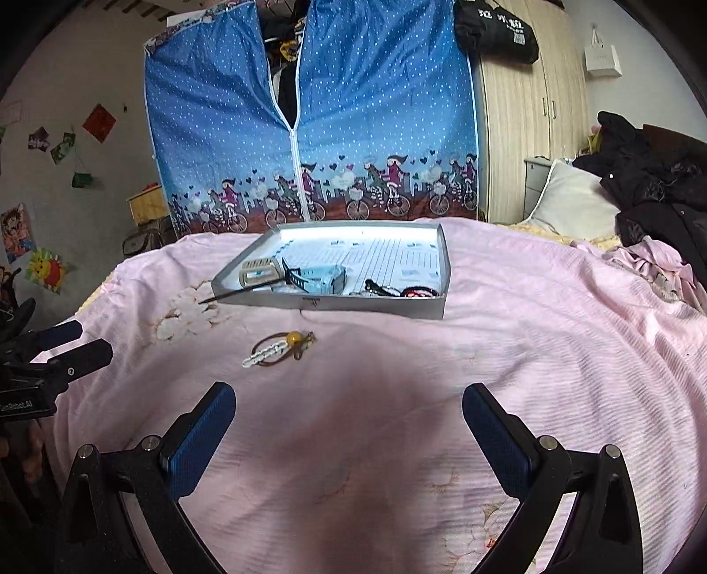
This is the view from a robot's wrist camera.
nearest pick (the grey tray near <376, 307>, point <482, 462>) ... point <482, 462>
further back: point <443, 154> or the yellow bead near <293, 338> ... point <443, 154>
closer to camera (point <230, 109> vs point <254, 487>) ... point <254, 487>
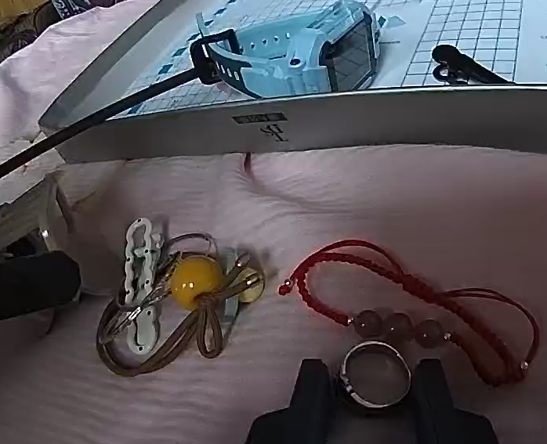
nearest pick (point <299, 52>, point <204, 414>) ... point <204, 414>
further back: point <211, 73> or point <43, 173> ... point <43, 173>
closer to camera (point <451, 261> vs point <291, 115>) ... point <451, 261>
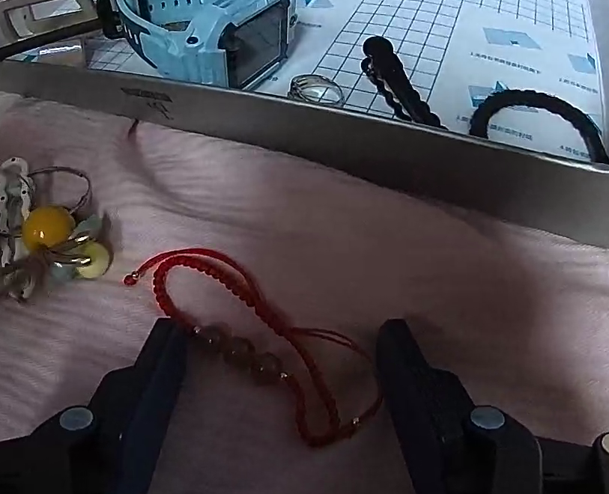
further back: point <436, 271> or point <123, 429> ... point <436, 271>
closer to camera (point <189, 379> vs point <222, 166>) ... point <189, 379>
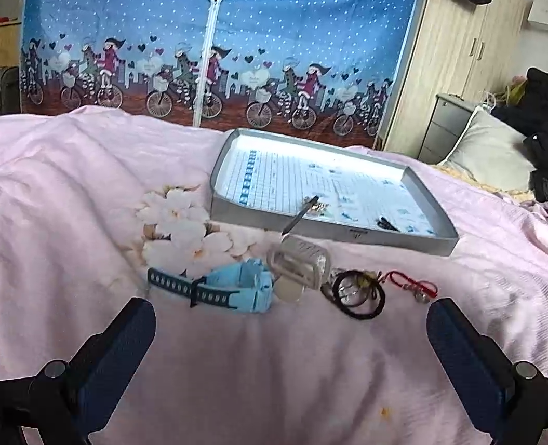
further back: the tray near <423, 239> or point <301, 28> ... point <301, 28>
closer to camera (point <135, 175> vs the bedspread near <27, 253>) ... the bedspread near <27, 253>
